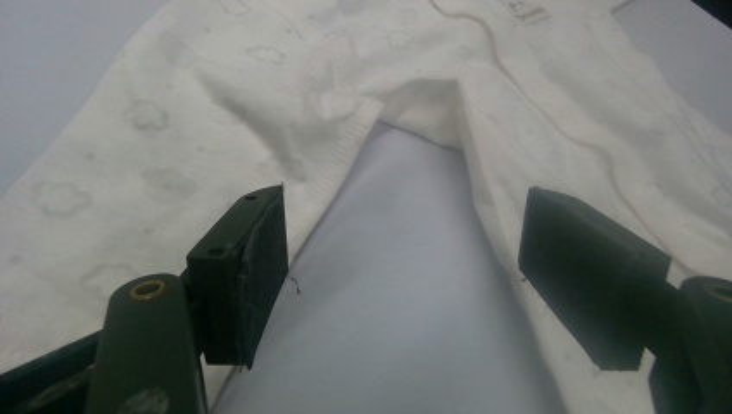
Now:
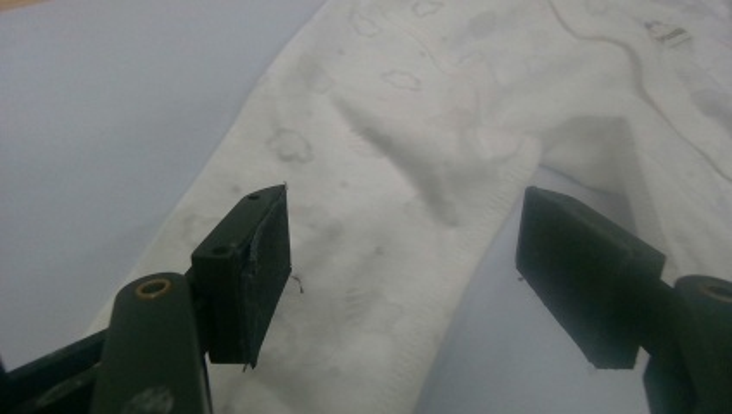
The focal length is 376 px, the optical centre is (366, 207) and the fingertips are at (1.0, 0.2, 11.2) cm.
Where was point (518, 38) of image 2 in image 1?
[386, 16]
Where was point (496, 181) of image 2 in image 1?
[337, 139]
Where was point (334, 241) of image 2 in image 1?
[187, 199]
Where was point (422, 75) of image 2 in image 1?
[286, 49]
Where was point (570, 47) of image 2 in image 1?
[434, 23]
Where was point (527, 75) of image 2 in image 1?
[388, 48]
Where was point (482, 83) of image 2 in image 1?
[343, 56]
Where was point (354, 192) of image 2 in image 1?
[210, 155]
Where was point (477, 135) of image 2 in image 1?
[323, 99]
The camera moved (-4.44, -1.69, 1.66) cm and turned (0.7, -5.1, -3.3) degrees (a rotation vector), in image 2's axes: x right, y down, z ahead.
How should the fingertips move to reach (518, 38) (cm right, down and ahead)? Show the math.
Match in image 1: (386, 16)
Lens distortion: small
Corrected for the turn = (386, 16) rotated by (-0.7, 5.1, 3.3) degrees = (430, 22)
Shift in x = 430 - 518 = -88 px
Pixels from centre = 430 - 366 = 64 px
Depth = (focal length * move right - pixels from centre * move ahead) / shift = (376 * (-4.44) - 64 * 1.66) / (-88) = (-1669.44 - 106.24) / (-88) = -1775.68 / (-88) = 20.2 cm
Right of the camera = (x - centre x) * depth / focal length = (518 - 366) * 20.2 / 376 = 8.2 cm
Down from the camera = (y - centre y) * depth / focal length = (38 - 207) * 20.2 / 376 = -9.1 cm
Offset = (right, down, depth) - fingertips = (8.2, -9.1, 20.2) - (1.0, 0.2, 11.2) = (7.2, -9.3, 9.0) cm
Between the fingers? no
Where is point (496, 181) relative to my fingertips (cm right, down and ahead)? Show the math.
Match in image 1: (337, 139)
Lens distortion: small
Corrected for the turn = (337, 139) rotated by (-0.7, 5.1, 3.3) degrees = (374, 143)
Shift in x = 374 - 496 = -122 px
Pixels from centre = 374 - 366 = 8 px
Depth = (focal length * move right - pixels from centre * move ahead) / shift = (376 * (-4.44) - 8 * 1.66) / (-122) = (-1669.44 - 13.28) / (-122) = -1682.72 / (-122) = 13.8 cm
Right of the camera = (x - centre x) * depth / focal length = (496 - 366) * 13.8 / 376 = 4.8 cm
Down from the camera = (y - centre y) * depth / focal length = (181 - 207) * 13.8 / 376 = -1.0 cm
Offset = (right, down, depth) - fingertips = (4.8, -1.0, 13.8) - (1.0, 0.2, 11.2) = (3.8, -1.2, 2.6) cm
Between the fingers? no
